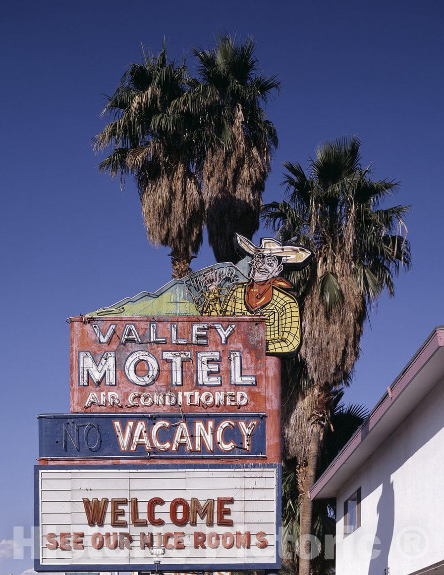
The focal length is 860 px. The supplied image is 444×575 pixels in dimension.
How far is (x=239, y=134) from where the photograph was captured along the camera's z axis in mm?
25832

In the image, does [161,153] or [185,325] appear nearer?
[185,325]

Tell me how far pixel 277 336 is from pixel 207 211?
1037 centimetres

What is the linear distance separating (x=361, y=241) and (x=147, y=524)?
38.7ft

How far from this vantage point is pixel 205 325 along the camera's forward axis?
56.1ft

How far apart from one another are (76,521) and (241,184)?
12.7m

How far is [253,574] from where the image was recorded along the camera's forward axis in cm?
4048

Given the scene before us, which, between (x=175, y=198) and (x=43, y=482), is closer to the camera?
(x=43, y=482)

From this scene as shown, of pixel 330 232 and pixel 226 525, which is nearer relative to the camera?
pixel 226 525

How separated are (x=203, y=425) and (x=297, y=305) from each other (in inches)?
124

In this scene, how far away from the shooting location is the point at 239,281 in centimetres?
1791

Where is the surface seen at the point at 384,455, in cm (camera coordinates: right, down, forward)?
(332, 343, 1760)

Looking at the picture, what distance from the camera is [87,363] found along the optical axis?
55.6 feet

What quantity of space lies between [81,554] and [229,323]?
530cm

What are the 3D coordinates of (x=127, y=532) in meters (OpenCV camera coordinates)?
(-1.83, 4.71, 16.56)

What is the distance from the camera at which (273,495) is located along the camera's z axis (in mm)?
16595

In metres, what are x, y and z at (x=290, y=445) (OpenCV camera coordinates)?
(1.94, 4.50, 24.53)

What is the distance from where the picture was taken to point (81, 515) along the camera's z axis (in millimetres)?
16680

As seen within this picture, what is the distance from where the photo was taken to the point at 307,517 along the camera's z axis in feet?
78.4

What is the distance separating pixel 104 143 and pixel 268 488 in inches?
456

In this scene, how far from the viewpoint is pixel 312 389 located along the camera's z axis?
24.8 metres
